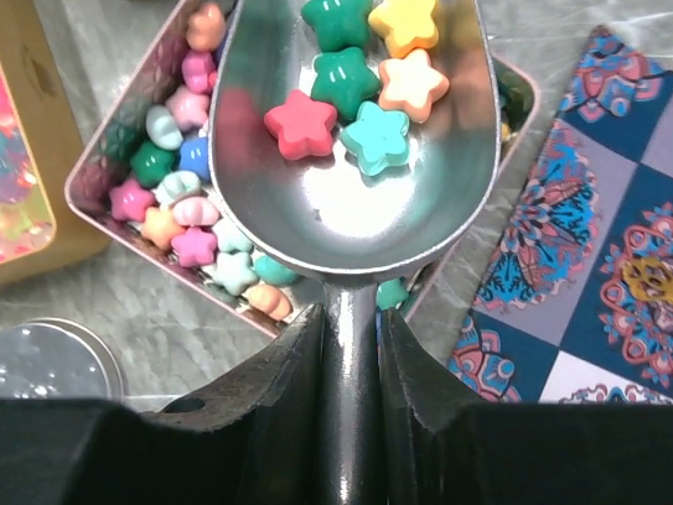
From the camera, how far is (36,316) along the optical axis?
0.942ft

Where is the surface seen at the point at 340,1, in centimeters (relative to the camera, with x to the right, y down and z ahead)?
(0.1, -8.0, 15.5)

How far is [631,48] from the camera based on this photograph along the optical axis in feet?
0.868

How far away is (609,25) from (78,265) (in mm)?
337

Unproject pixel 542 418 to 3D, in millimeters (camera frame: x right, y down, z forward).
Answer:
(14, 11, 32)

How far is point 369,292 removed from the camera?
12.6 cm

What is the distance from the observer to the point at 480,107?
0.139 meters

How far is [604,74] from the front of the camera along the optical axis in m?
0.264

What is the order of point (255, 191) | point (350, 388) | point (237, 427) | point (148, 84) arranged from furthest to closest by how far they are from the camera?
point (148, 84) → point (255, 191) → point (350, 388) → point (237, 427)

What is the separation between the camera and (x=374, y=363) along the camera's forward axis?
0.397 ft

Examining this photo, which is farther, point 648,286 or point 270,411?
point 648,286

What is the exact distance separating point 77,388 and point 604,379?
29.5cm

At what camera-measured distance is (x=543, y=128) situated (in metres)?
0.274

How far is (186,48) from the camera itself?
0.259 metres

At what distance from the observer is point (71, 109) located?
0.946 feet

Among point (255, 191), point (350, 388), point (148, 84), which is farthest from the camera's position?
point (148, 84)

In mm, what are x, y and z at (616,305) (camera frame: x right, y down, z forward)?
(161, 30, 268)

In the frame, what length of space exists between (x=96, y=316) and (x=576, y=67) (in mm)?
312

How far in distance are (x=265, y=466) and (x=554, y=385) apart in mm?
239

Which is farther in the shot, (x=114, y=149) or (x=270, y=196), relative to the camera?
(x=114, y=149)

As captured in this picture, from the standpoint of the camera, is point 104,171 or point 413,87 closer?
point 413,87

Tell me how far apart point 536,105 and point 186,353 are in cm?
22.8

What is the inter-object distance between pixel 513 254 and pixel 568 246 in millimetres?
34
